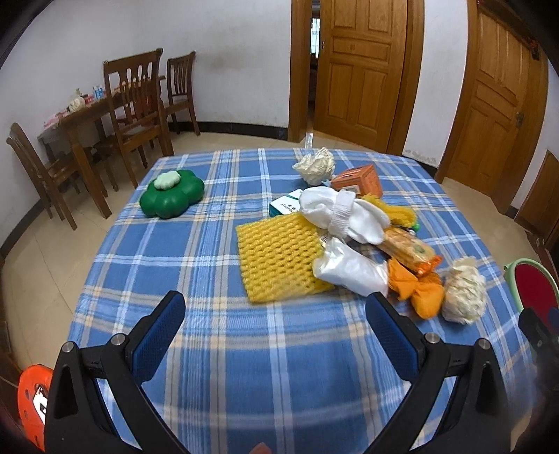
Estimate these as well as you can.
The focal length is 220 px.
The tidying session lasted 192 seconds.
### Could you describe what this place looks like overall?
It is a room with light walls, wooden doors and a tiled floor, with a cloth-covered table in the middle. A pile of crumpled items in white, tan and orange sits on the table, along with a dark green object off to one side. Wooden chairs and another table stand by the left wall.

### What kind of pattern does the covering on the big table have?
It has a plaid pattern of crossing blue and white lines.

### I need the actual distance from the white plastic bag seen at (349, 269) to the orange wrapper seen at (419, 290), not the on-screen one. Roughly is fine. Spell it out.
Three inches

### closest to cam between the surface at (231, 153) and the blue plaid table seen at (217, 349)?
The blue plaid table seen at (217, 349)

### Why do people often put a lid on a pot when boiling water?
A lid traps heat so the water boils faster.

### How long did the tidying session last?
192 seconds

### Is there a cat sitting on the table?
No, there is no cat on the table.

